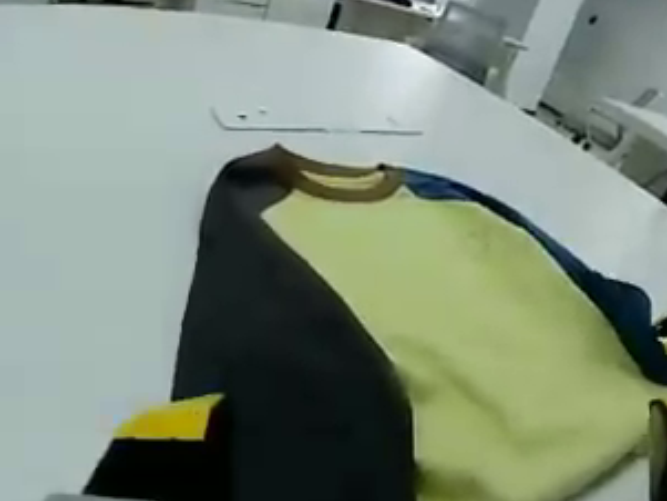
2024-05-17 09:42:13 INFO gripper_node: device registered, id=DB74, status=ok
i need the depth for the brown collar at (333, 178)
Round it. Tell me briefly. Close to 0.44 m.
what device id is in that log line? DB74
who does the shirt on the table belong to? Can't tell from the photo who owns it.
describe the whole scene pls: A multicoloured long-sleeved top is laid out on a white table, with a yellow-green body, a brown collar, and one dark grey and one blue sleeve. A thin white strip lies on the table just beyond the collar, and black and yellow gripper parts show at the lower edges. Behind the table there's an office-like room with a grey chair and other furniture.
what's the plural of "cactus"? It's "cacti", though "cactuses" is also accepted.
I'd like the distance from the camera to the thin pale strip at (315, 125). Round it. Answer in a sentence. I'd say 0.55 m.
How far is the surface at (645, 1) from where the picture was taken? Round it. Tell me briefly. 3.58 m.
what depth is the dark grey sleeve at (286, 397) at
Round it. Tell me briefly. Somewhere near 0.22 m.
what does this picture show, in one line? A yellow-green top with differently coloured sleeves spread out on a white table, seen from a gripper camera in an office-like room.
